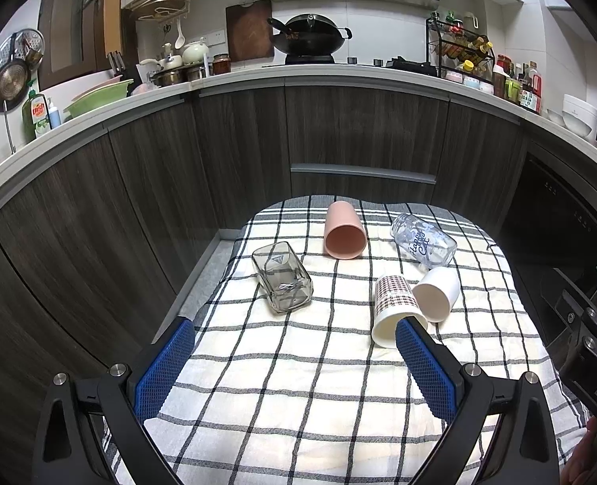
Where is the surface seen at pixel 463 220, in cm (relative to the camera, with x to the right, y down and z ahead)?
(42.5, -5.9, 52.2)

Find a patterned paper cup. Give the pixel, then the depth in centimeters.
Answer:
(395, 310), 26.7 centimeters

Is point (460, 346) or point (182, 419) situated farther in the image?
point (460, 346)

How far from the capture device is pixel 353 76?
673 mm

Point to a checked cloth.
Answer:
(298, 377)

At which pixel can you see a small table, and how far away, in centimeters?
[245, 377], 26.9 centimeters

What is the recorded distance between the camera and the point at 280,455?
0.19m

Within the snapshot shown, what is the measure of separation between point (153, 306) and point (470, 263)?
0.93 metres

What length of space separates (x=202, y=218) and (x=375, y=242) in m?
0.82

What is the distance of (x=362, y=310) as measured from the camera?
0.35 m

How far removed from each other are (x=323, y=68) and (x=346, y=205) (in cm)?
54.7

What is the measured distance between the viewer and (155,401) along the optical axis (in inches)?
2.34

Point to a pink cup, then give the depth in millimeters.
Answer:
[344, 236], 447 millimeters

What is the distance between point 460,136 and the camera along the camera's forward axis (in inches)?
28.19

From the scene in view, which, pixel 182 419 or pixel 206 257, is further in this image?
pixel 206 257

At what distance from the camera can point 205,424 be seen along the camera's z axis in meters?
0.21

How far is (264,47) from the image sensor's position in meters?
1.04

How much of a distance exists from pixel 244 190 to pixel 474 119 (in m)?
1.01

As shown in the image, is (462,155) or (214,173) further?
(214,173)

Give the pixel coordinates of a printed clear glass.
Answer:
(423, 240)

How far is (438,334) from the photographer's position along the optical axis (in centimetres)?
30.1

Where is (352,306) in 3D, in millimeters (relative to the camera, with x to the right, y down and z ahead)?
(82, 96, 357)

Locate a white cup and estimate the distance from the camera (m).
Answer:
(437,294), 0.293 m
